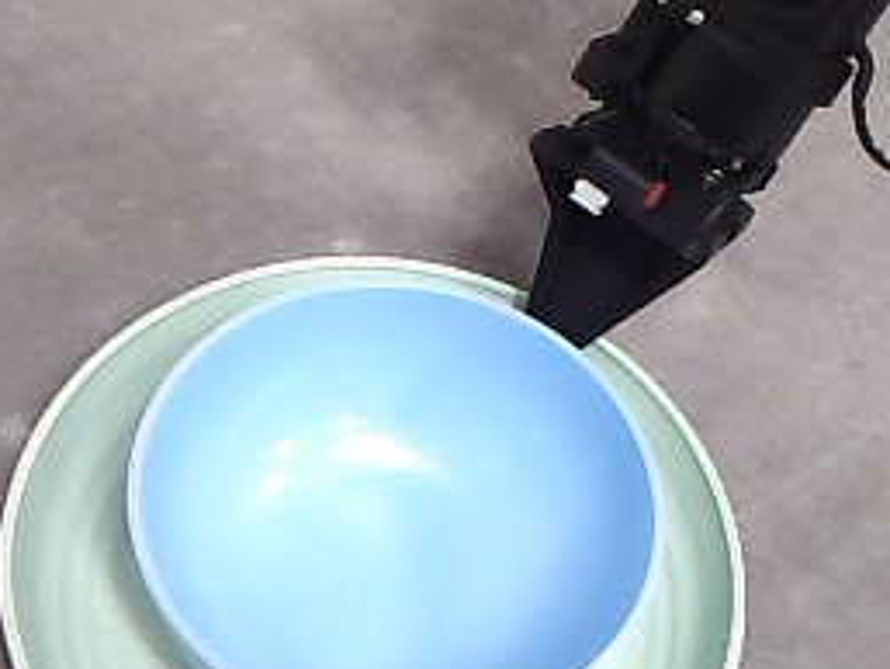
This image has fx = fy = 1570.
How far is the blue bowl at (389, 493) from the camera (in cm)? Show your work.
Actual span: about 14.1 cm
Opposite edges: (129, 516), (656, 516)
Span in the image = 656 - 129 = 527 px
Depth = focal length * actual span / span in the image = 1570 * 14.1 / 527 = 42.0 cm
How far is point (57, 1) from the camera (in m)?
0.58
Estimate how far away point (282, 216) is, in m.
0.53
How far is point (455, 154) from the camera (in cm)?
56.5
